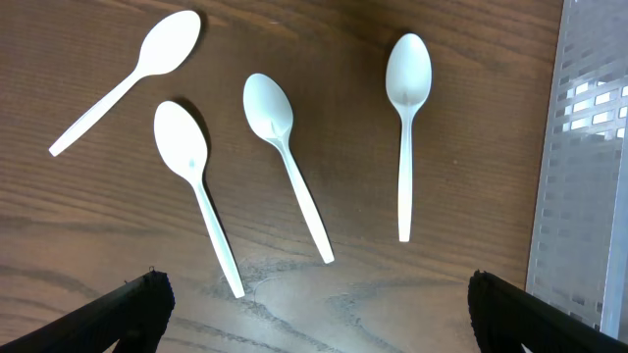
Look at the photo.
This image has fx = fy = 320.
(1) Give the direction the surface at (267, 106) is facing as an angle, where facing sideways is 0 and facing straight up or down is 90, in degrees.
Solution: 85 degrees
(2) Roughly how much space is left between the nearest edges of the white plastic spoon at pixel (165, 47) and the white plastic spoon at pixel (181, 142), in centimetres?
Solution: 2.2 cm
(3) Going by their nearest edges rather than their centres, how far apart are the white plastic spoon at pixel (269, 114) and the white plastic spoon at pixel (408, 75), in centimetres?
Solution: 5.7 cm
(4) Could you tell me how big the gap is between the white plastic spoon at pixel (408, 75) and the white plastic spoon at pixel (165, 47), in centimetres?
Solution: 15.5 cm
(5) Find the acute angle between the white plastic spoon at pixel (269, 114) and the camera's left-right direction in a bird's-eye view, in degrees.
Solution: 63 degrees
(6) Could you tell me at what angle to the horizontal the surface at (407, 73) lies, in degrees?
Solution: 9 degrees
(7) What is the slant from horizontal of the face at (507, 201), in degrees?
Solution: 0 degrees
